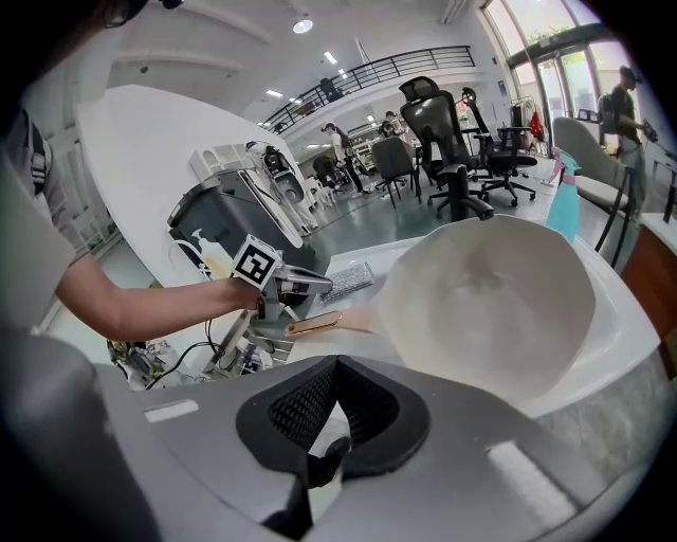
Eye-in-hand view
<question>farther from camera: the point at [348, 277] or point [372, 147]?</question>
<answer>point [372, 147]</answer>
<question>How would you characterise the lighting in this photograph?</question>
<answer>The scene is brightly lit, with daylight from large windows and ceiling lights overhead.</answer>
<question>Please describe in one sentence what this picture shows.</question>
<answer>A wide-angle view over a dark gripper shows a pale pan with a long handle on a white table, with a person's arm and a second gripping device near the handle, and office chairs and people in the background.</answer>
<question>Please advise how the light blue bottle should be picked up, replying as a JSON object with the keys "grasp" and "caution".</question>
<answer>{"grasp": "Close the gripper gently around the body of the bottle and keep it upright.", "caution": "Avoid pressing the spray trigger or squeezing hard enough to deform the bottle."}</answer>
